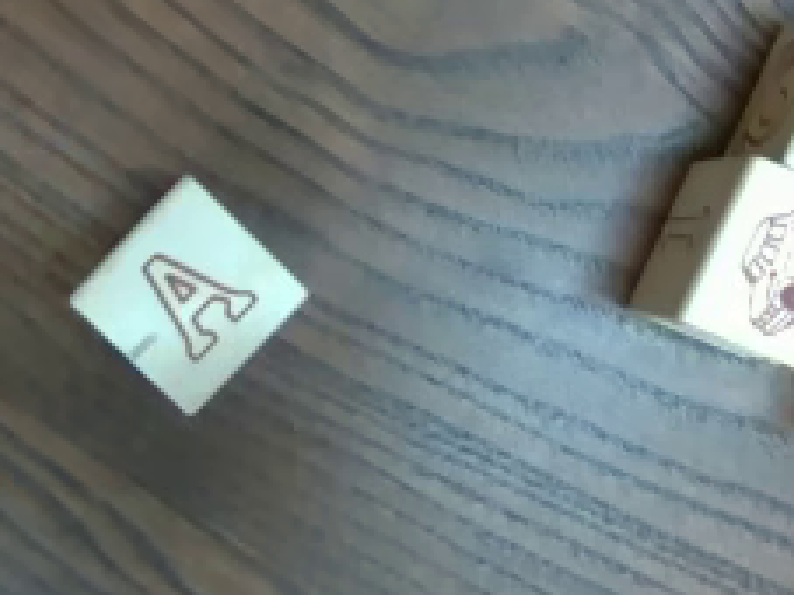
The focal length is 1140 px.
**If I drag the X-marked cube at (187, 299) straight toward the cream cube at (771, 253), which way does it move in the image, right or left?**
right

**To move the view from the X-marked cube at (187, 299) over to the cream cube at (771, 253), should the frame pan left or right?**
right

